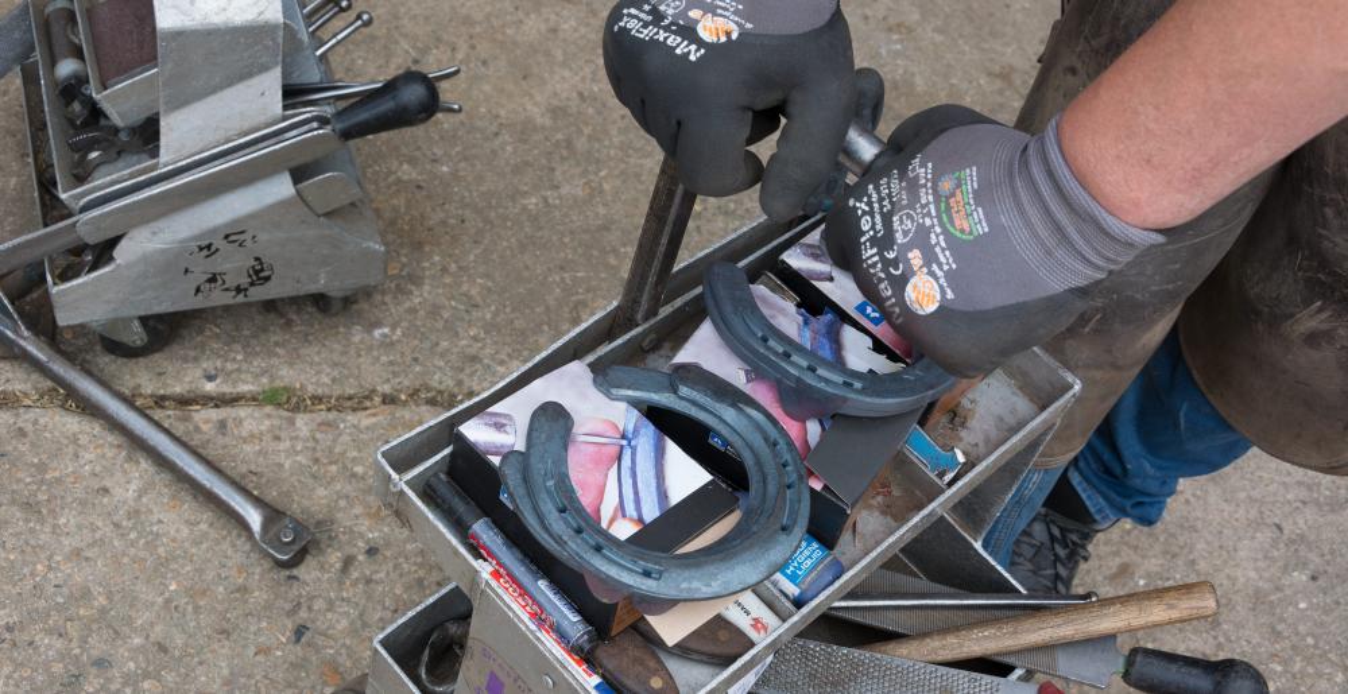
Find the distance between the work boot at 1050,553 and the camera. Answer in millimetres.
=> 1402 millimetres
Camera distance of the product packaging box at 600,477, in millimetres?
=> 927 millimetres
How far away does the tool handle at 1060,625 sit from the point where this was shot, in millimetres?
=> 1078 millimetres
